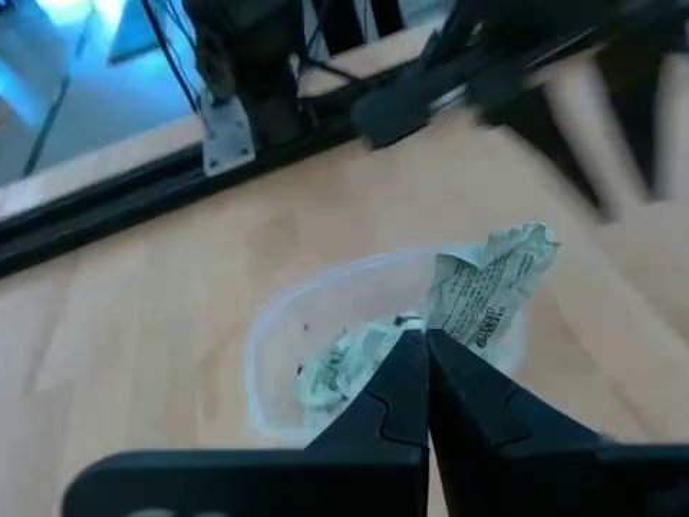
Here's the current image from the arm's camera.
- Where along the depth axis is the spot at (91, 308), counting from the camera?
a) 266 mm
b) 592 mm
c) 884 mm
d) 397 mm
- d
- Of the spot at (511, 142) and the spot at (79, 188), which sits deeper in the scene?
a) the spot at (79, 188)
b) the spot at (511, 142)
- a
- I'm trying to tell which is farther from the camera, the spot at (249, 151) or the spot at (323, 328).
a) the spot at (249, 151)
b) the spot at (323, 328)
- a
- Compare the depth of the spot at (620, 244) and the spot at (457, 81). Which is farther?
a) the spot at (620, 244)
b) the spot at (457, 81)
- a
- how far away is the spot at (511, 142) from the spot at (323, 328)
a) 220 mm
b) 469 mm
c) 999 mm
- a
- Calculate the distance from the spot at (457, 81) to the spot at (79, 188).
a) 912 mm
b) 212 mm
c) 439 mm
- c
